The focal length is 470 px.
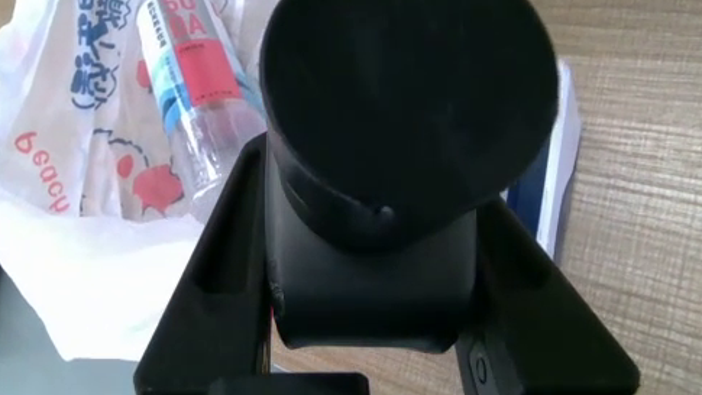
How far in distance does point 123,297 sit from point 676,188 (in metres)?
0.256

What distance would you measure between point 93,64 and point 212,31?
10.2 cm

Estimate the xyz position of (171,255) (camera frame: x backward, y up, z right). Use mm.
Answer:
(-238, -30, -93)

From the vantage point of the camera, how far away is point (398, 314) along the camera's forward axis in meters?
0.083

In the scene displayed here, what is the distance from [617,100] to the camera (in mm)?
209

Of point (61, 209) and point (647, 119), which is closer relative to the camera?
point (647, 119)

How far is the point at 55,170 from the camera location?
306 mm

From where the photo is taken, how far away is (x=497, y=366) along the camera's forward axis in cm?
8.1

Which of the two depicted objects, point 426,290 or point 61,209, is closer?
point 426,290

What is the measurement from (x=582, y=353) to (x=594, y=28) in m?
0.192

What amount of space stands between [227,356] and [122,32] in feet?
1.042

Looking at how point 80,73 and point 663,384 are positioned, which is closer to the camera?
point 663,384

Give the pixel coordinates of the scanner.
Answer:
(557, 159)

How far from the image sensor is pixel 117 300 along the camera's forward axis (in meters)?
0.243

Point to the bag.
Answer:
(34,159)

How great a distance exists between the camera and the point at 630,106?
20.7cm

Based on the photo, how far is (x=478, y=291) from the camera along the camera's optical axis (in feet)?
0.295

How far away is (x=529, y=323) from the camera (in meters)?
0.081

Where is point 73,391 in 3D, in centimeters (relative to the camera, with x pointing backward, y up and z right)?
(-124.7, -53.4, -76.2)
